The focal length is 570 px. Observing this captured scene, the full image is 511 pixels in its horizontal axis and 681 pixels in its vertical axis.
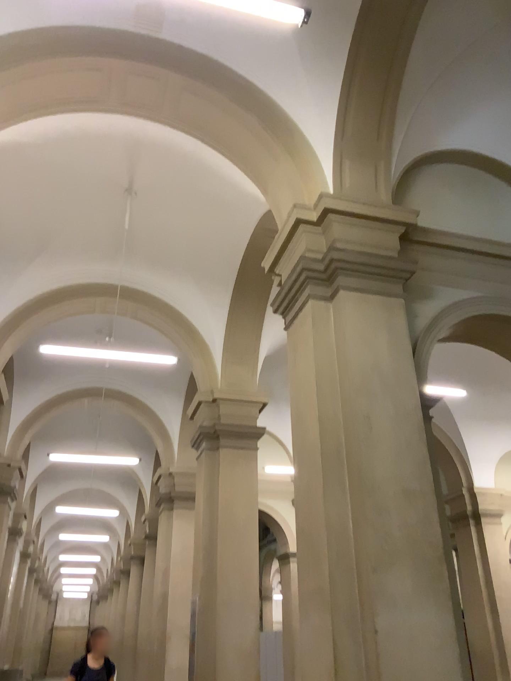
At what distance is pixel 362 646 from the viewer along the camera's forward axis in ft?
10.9

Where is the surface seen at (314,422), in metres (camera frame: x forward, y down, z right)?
(4.04, 0.60, 0.41)

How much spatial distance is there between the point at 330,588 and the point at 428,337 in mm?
2094

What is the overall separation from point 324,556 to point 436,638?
78 centimetres

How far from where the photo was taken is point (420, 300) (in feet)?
15.5

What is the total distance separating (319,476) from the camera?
152 inches

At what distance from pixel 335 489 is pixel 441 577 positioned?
818 mm

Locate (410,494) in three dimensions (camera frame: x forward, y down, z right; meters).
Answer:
(3.67, 1.01, 0.99)

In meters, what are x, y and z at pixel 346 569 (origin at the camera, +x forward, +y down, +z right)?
(3.55, 1.44, 0.56)

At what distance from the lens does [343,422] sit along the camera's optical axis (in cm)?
389

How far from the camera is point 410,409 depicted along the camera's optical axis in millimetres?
4020

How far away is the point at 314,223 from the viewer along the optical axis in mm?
4621

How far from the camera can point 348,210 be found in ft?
15.2

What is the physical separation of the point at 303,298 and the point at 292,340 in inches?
13.8

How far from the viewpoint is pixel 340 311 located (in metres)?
4.22

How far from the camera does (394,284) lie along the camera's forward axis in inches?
176
